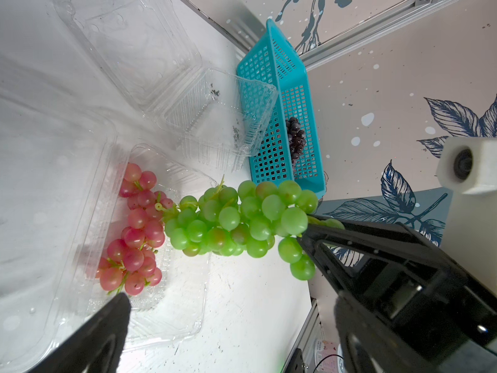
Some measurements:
Along the gripper's pointing direction, would the turquoise basket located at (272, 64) lie beyond a 30 in advance?
no

Where's the lid located at (21, 159) relative to you, gripper frame, all three ways, in inches? Reply in plain English.
6.9 in left, 1.0 in up and 4.0 in forward to reach the lid located at (21, 159).

How far away along the pointing direction is the container located at (131, 35) from the gripper fingertips, in inches? Tell me briefly.
10.5 in or so.

Relative to the gripper, how far over to the left or right is the turquoise basket, in inches? Tell me briefly.
I'd say 3.2 in right.

Is it a move to the right to line the TCP up with the container located at (131, 35)?
no

To center the gripper's aim on the turquoise basket, which vertical direction in the camera picture? Tell me briefly.
Up, as the camera sees it.

